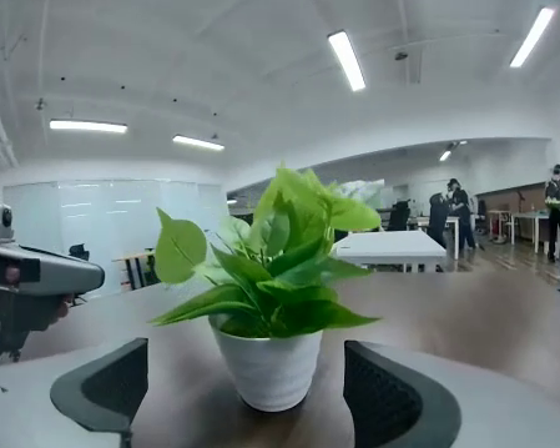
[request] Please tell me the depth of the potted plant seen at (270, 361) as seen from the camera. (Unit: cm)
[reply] about 13.4 cm
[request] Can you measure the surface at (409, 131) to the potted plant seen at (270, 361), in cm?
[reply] about 415.9 cm
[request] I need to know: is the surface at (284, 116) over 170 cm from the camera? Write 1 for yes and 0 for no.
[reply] 1
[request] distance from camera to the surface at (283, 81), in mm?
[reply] about 3153 mm
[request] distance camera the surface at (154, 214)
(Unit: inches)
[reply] about 137.2 in
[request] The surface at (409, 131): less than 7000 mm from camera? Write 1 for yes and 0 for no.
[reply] 1
